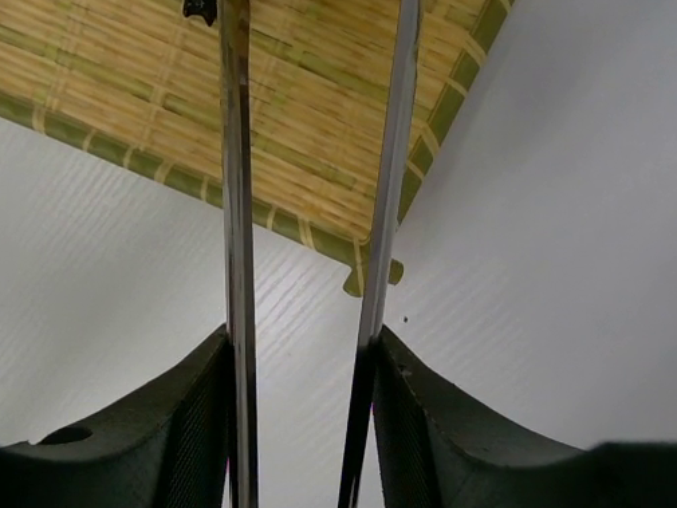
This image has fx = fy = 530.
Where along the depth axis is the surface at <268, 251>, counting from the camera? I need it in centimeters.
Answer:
I'd say 22 cm.
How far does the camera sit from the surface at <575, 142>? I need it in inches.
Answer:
Roughly 8 in.
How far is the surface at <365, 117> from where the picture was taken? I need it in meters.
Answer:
About 0.20 m from the camera.
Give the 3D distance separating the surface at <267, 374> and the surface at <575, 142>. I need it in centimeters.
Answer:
Best guess: 16 cm.
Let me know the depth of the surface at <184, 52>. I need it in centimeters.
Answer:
Maybe 19 cm.
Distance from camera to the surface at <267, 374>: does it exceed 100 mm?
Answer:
Yes
